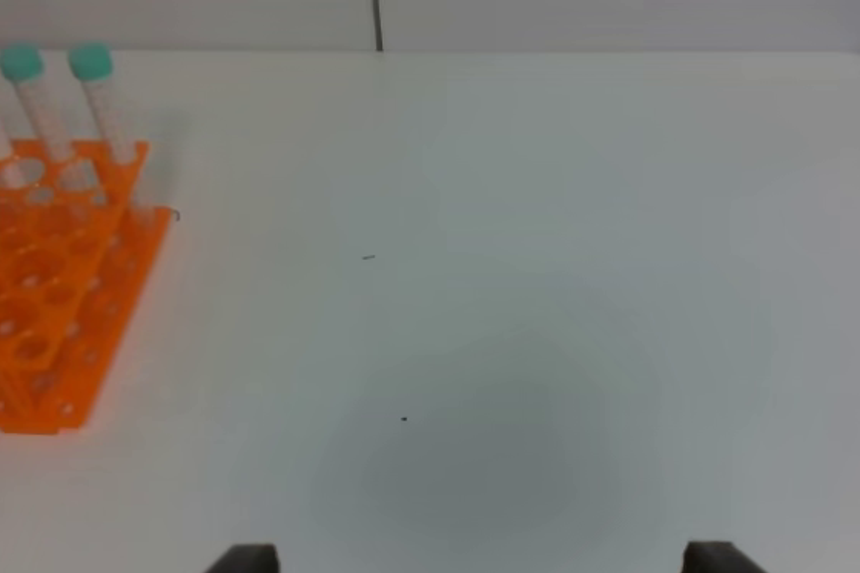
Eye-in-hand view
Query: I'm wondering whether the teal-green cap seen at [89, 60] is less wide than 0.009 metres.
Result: No.
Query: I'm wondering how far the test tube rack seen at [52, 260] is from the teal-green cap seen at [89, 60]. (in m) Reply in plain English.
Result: Just about 0.104 metres.
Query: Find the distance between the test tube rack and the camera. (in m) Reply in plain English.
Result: The test tube rack sits about 0.460 metres away.
